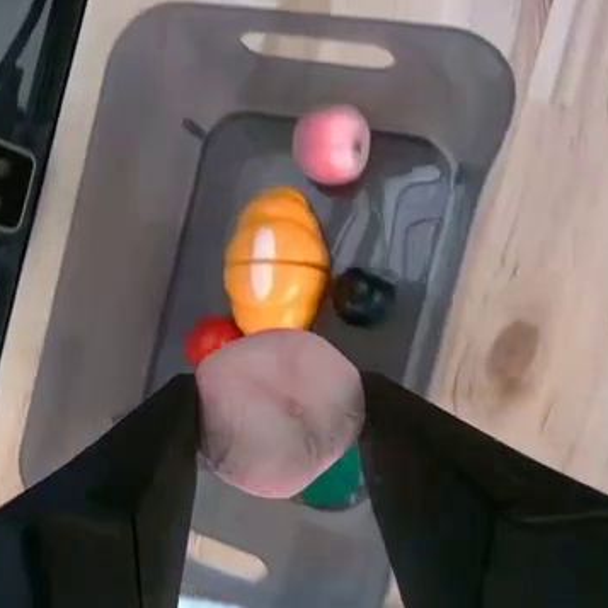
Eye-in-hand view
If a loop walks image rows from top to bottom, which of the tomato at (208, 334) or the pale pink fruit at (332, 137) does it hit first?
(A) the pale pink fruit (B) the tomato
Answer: A
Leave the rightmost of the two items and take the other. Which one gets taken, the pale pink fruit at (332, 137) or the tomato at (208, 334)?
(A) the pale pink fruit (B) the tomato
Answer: B
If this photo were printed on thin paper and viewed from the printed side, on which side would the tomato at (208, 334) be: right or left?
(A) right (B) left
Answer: B
